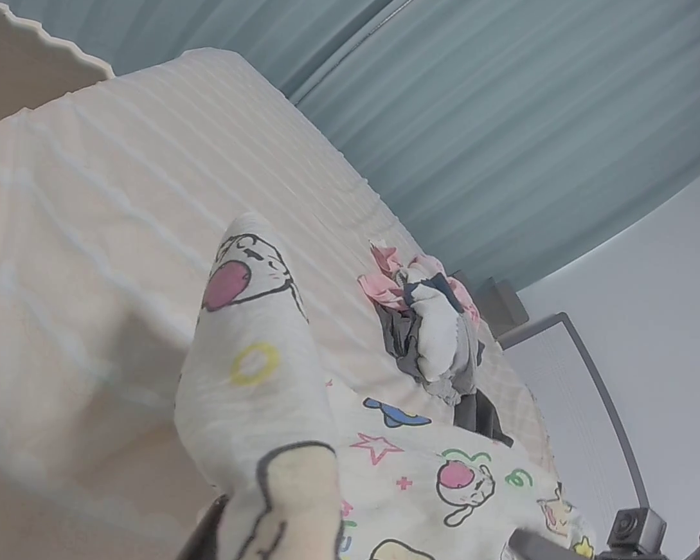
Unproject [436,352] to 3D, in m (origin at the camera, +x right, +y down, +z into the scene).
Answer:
(0.146, 0.115, 0.554)

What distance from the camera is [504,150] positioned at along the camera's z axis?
1.52m

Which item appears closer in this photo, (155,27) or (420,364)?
(420,364)

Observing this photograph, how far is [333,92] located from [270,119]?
0.64 meters

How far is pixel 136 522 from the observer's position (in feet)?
0.37

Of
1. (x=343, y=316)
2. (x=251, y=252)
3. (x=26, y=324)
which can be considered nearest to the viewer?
(x=251, y=252)

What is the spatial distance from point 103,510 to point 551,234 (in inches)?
87.91

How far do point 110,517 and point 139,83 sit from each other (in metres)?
0.54

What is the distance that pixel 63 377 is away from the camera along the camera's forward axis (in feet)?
0.41

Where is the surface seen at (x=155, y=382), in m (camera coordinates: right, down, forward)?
(-0.122, 0.065, 0.180)

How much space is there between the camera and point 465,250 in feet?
6.27

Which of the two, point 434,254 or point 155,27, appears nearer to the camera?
point 155,27

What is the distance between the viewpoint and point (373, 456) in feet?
0.50

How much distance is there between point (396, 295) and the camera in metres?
0.64

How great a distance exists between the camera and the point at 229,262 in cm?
10.0

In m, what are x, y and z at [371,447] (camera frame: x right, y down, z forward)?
(0.014, 0.082, 0.156)

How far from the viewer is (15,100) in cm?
61.1

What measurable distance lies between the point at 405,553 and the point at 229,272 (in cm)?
14.3

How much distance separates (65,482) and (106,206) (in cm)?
22.4

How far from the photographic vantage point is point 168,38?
103.2cm

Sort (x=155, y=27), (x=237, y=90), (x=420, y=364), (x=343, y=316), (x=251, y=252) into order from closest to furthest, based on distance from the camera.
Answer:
(x=251, y=252), (x=343, y=316), (x=420, y=364), (x=237, y=90), (x=155, y=27)

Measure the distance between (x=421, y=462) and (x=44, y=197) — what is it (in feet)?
1.03
